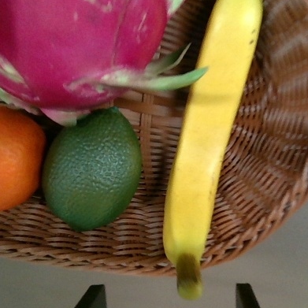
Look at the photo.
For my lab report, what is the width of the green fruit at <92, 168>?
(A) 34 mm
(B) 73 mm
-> B
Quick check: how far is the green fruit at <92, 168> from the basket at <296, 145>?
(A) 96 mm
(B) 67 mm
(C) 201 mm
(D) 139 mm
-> D
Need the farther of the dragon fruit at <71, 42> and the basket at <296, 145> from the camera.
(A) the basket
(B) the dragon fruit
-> A
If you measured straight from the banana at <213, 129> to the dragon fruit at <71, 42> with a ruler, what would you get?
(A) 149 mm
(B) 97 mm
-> B
